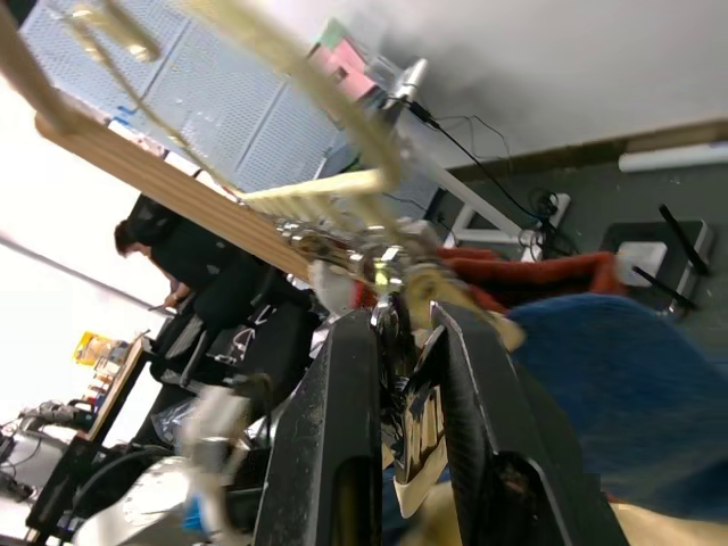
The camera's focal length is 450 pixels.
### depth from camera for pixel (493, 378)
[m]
0.071 m

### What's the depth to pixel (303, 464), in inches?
2.4 in

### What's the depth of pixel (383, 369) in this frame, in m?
0.091 m

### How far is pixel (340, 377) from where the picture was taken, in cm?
7.0 cm

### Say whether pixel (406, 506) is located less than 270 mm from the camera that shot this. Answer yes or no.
yes

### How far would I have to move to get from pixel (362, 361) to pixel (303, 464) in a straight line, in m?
0.020 m

